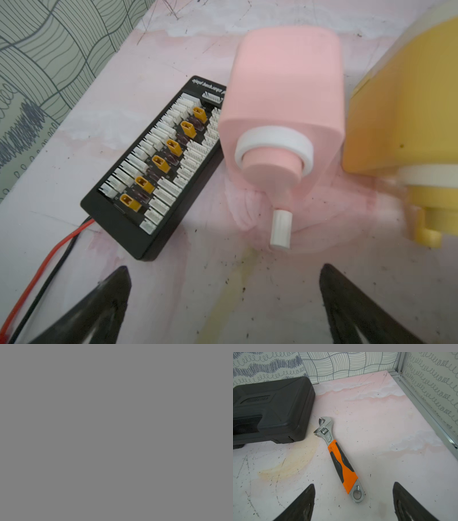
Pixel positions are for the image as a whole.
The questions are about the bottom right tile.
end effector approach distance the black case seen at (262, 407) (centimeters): 15.0
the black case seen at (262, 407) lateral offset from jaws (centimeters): left 20.4
